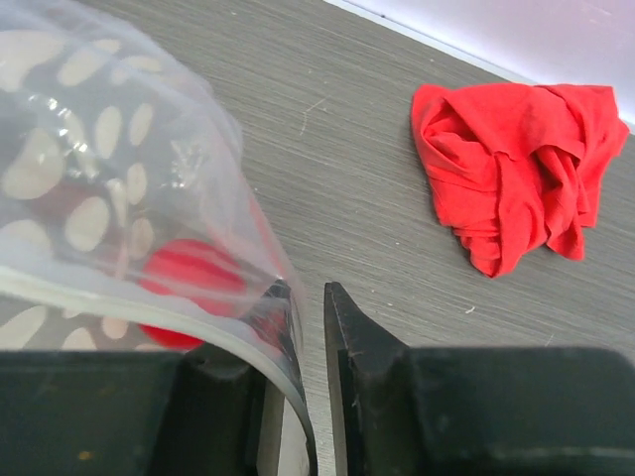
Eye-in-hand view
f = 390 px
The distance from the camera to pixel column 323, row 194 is 15.8 inches.
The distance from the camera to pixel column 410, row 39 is 18.9 inches.
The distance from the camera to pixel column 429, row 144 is 15.6 inches.
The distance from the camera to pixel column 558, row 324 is 16.5 inches.
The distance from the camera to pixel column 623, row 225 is 18.6 inches.
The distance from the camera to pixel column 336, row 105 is 17.1 inches.
